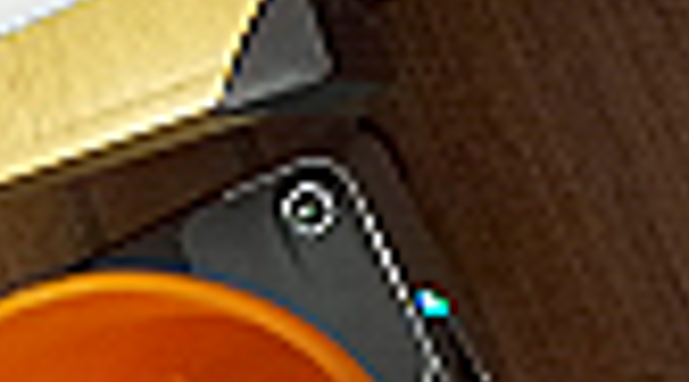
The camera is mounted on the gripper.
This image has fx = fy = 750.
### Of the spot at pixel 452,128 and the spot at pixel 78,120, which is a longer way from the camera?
the spot at pixel 452,128

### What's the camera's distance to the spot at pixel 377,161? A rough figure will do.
0.88 metres

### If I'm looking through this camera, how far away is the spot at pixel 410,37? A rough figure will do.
1.04 metres

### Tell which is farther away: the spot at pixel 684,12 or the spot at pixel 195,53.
the spot at pixel 684,12

